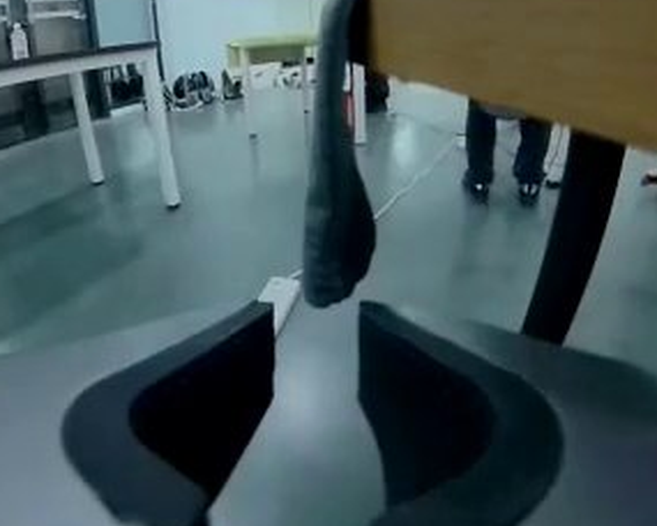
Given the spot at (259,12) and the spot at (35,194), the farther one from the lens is the spot at (259,12).
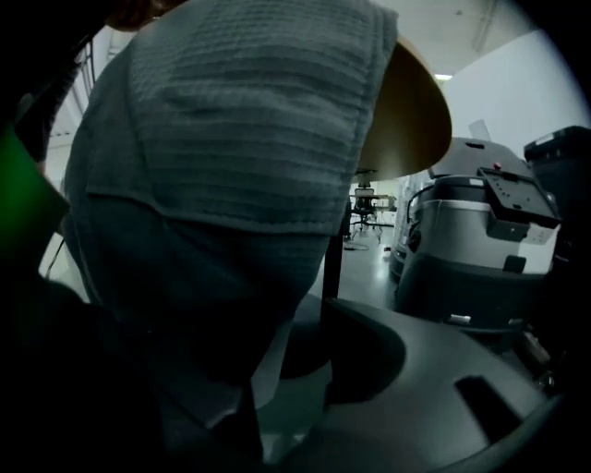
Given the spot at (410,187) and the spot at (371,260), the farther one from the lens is the spot at (371,260).
